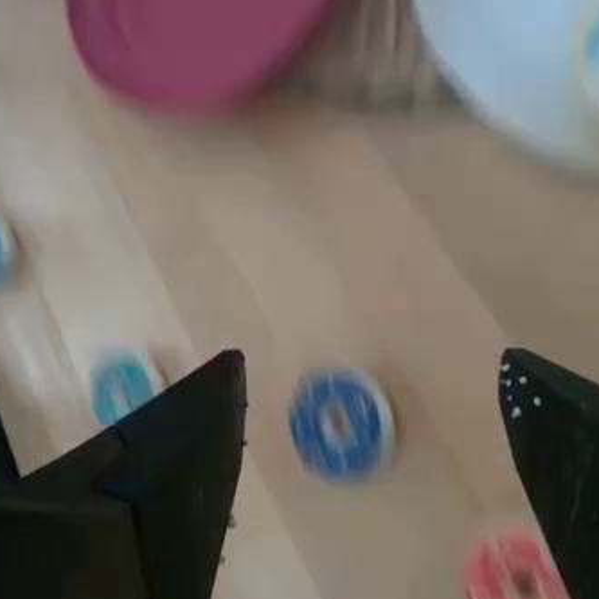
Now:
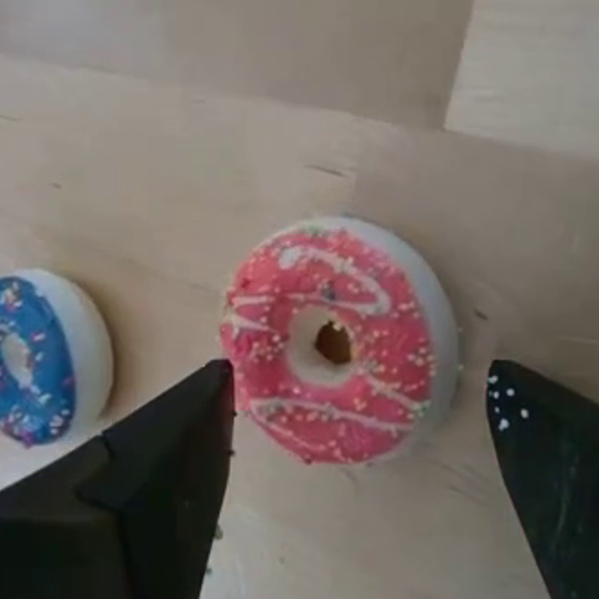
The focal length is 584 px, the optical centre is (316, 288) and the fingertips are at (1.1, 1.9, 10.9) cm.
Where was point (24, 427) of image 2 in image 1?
[330, 467]
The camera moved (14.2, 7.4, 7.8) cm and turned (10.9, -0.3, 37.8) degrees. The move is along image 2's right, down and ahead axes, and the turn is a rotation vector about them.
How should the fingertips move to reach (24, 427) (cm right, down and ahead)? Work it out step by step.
Match in image 1: (330, 467)
Lens distortion: small
Without the rotation = (330, 467) rotated by (-10.9, 0.3, -37.8) degrees = (486, 537)
Parallax in x = 486 - 24 = 462 px
Pixels from centre = 486 - 316 = 170 px
Depth = (focal length × move right - pixels from centre × move ahead) / parallax = (584 × 14.2 - 170 × 7.8) / 462 = (8292.8 - 1326) / 462 = 6966.8 / 462 = 15.1 cm
Right of the camera = (x - centre x) × depth / focal length = (24 - 316) × 15.1 / 584 = -7.5 cm
Down from the camera = (y - centre y) × depth / focal length = (427 - 288) × 15.1 / 584 = 3.6 cm
Offset = (right, down, depth) - fingertips = (-7.5, 3.6, 15.1) - (1.1, 1.9, 10.9) = (-8.6, 1.7, 4.2) cm
Would closing now pinch that exact spot? no
